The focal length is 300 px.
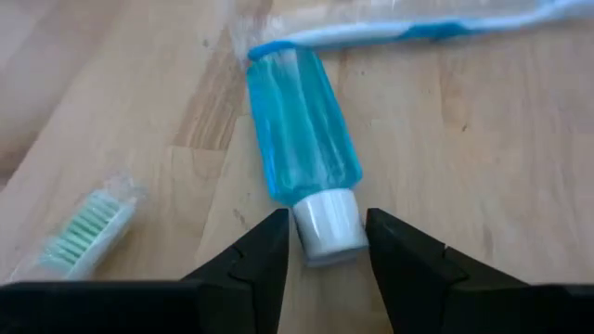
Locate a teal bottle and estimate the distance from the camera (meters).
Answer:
(303, 139), 0.114 meters

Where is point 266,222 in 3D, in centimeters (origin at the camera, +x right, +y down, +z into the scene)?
(-1.0, 1.6, 9.1)

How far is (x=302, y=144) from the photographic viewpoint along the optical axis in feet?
0.370

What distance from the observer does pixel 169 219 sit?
121mm

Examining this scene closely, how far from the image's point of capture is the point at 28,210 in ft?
0.412

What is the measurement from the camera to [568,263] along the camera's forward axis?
10.6 centimetres

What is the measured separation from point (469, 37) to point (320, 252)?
14.4 centimetres

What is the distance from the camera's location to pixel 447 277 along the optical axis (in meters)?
0.059

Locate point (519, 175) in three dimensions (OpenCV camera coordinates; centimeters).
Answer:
(9.1, 0.3, 12.3)

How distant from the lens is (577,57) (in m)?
0.151

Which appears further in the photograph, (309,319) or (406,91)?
(406,91)

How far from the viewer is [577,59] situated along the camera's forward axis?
5.91 inches

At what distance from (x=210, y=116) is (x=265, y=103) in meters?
0.035

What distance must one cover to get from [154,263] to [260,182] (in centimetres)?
5.1

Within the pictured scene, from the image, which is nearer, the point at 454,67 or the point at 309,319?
the point at 309,319

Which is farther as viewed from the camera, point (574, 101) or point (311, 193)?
point (574, 101)

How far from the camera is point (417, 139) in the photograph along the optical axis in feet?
0.437

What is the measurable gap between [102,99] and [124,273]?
9.2 cm
